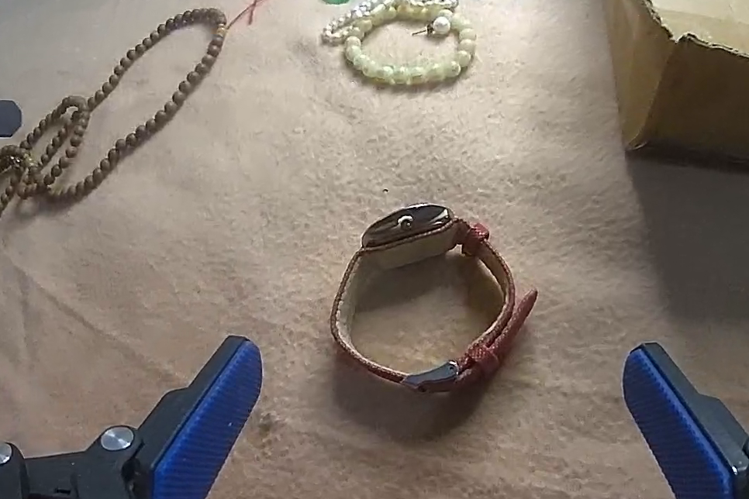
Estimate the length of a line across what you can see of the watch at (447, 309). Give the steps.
True span ≈ 5.8 cm
Edge pixels: (350, 261), (513, 341)
Apparent span = √((513 - 350)² + (341 - 261)²) = 182 px
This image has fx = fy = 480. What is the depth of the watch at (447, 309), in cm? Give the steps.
Depth = focal length × true span / apparent span = 480 × 5.8 / 182 = 15.3 cm
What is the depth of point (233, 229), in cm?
17.8
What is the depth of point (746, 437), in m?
0.069
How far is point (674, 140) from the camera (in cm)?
16.2
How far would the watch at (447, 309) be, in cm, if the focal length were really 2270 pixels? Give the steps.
Depth = focal length × true span / apparent span = 2270 × 5.8 / 182 = 72.3 cm
